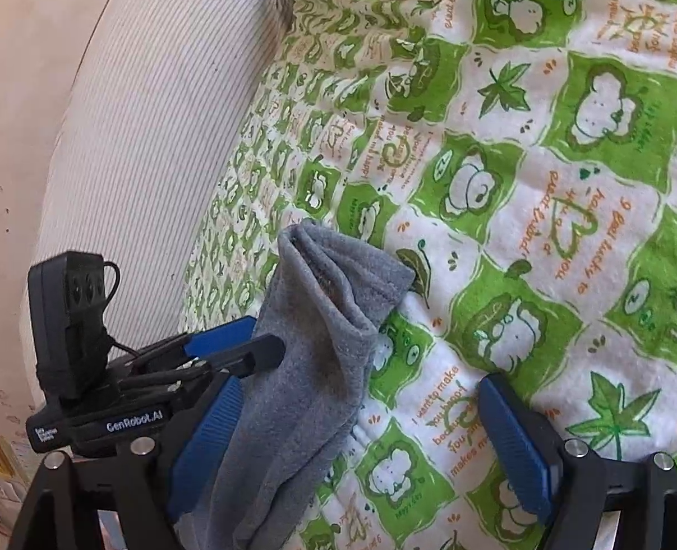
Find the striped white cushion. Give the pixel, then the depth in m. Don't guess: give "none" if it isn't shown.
x=150, y=136, 0.49 m
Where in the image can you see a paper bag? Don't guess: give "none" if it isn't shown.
none
